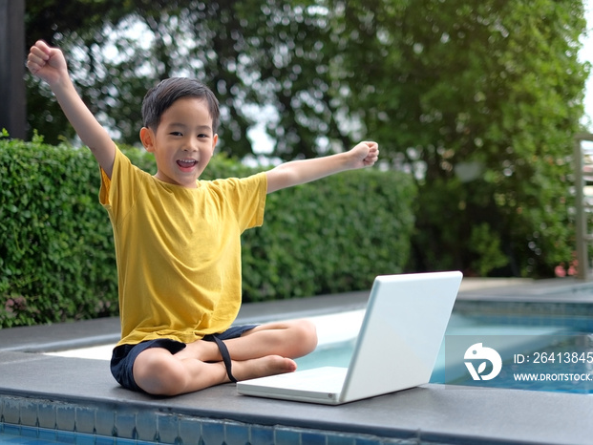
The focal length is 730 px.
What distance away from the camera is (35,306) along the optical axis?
536cm

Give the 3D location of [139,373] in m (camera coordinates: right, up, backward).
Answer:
(-0.55, -0.53, -2.58)

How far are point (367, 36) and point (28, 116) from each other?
5344 millimetres

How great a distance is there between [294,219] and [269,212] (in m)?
0.42

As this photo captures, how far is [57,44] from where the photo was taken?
10060 mm

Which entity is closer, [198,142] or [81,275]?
[198,142]

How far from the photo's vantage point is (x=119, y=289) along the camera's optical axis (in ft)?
9.43

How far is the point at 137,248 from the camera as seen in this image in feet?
9.07

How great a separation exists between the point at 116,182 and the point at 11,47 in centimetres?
357

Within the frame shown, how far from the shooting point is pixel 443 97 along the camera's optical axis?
35.3ft

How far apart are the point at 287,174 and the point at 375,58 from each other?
8.83 meters

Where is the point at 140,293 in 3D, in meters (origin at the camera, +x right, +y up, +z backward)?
(-0.58, -0.27, -2.75)

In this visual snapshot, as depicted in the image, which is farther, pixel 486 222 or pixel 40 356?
pixel 486 222

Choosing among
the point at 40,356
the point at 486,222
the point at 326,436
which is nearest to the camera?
the point at 326,436

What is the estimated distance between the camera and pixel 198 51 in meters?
11.9

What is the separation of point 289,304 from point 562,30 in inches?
242

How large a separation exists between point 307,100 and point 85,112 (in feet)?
32.5

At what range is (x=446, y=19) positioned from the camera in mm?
10749

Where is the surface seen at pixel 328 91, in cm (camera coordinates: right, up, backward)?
(53, 216, -1211)

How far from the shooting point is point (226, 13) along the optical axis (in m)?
11.9

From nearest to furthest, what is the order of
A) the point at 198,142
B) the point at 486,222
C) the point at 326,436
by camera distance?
the point at 326,436, the point at 198,142, the point at 486,222

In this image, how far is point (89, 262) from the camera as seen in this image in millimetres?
5721

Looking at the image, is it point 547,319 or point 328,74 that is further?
point 328,74
